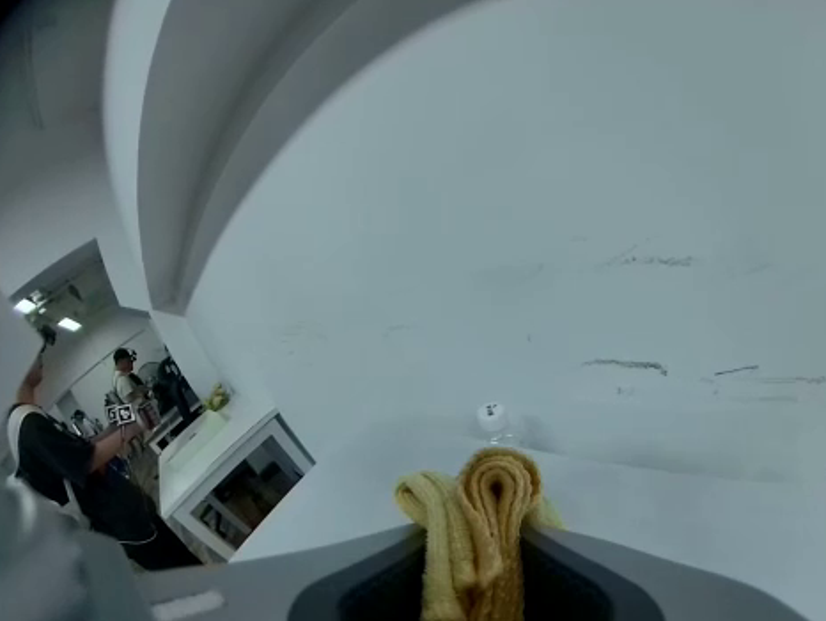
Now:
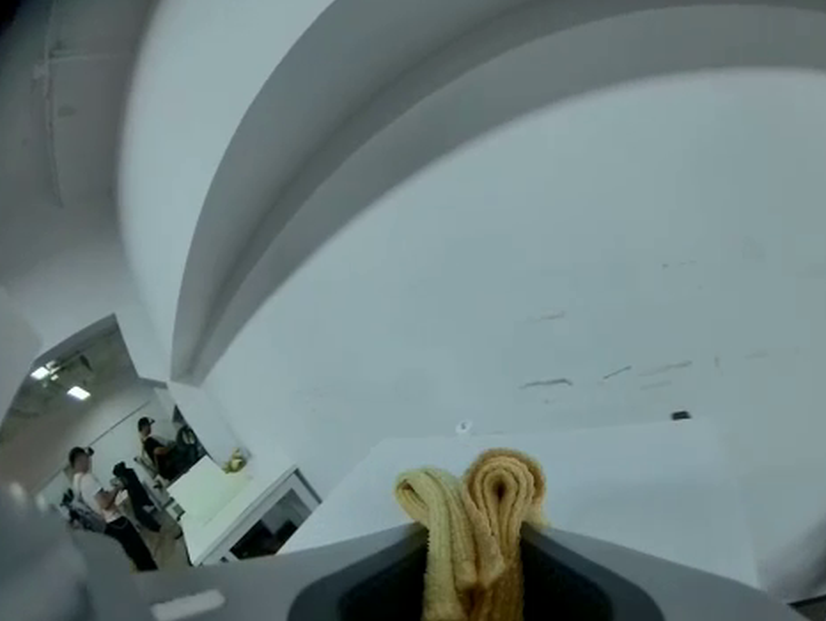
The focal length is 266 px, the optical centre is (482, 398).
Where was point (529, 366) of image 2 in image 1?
[605, 333]
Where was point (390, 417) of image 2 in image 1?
[381, 374]
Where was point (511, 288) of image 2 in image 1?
[608, 197]
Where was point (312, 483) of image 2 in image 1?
[295, 430]
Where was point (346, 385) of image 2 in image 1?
[326, 325]
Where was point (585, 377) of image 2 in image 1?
[688, 366]
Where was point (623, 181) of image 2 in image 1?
out of view
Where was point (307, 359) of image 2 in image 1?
[281, 287]
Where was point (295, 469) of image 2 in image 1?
[275, 414]
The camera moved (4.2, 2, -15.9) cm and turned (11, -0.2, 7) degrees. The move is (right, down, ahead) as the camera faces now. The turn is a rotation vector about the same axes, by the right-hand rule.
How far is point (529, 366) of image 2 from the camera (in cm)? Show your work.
Match in image 1: (605, 333)
Lens distortion: too large to triangulate
Depth ≈ 40.7 cm
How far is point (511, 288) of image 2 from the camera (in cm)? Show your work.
Match in image 1: (608, 197)
Lens distortion: too large to triangulate
Depth ≈ 35.7 cm
